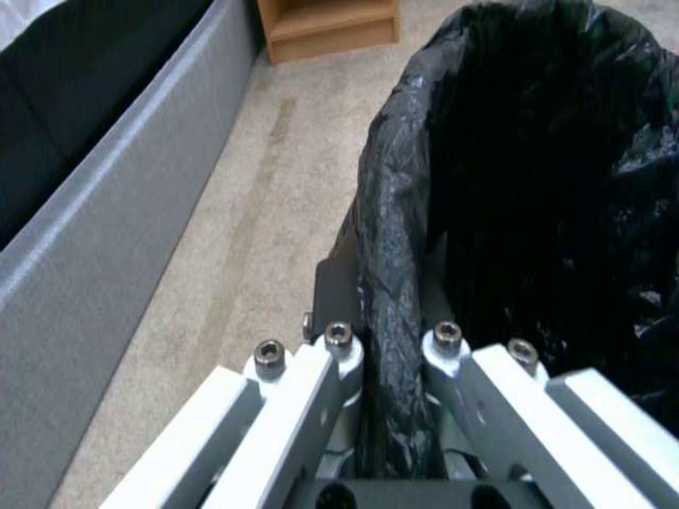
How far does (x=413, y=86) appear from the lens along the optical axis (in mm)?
123

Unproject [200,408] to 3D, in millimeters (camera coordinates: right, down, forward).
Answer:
(-29, 25, 73)

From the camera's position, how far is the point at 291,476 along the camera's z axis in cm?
6.6

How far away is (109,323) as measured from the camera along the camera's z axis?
49.0 cm

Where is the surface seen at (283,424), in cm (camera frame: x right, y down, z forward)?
(-1.1, 2.5, 6.8)

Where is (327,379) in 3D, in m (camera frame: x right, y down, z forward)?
(-0.003, 0.022, 0.079)

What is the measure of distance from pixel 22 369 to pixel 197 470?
0.451 meters

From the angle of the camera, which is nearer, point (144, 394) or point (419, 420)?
point (419, 420)

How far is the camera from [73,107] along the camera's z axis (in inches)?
19.60

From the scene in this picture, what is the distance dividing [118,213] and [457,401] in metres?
0.558

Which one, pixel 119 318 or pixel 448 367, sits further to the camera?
pixel 119 318

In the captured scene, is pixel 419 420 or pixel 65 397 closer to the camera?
pixel 419 420

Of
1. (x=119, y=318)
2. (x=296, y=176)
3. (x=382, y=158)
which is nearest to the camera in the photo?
(x=382, y=158)

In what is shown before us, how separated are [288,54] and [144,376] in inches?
32.99

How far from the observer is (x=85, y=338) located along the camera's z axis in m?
0.451

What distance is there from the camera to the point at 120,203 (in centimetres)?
51.4

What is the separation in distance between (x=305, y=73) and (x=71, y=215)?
70.8 centimetres

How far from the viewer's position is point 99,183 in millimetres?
478

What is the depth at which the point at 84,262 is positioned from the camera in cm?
45.2

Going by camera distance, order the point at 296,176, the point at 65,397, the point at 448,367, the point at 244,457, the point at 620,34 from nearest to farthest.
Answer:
the point at 244,457, the point at 448,367, the point at 620,34, the point at 65,397, the point at 296,176

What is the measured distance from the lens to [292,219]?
2.084 ft

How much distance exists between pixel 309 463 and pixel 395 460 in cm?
2.1

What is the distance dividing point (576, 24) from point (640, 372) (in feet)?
0.456
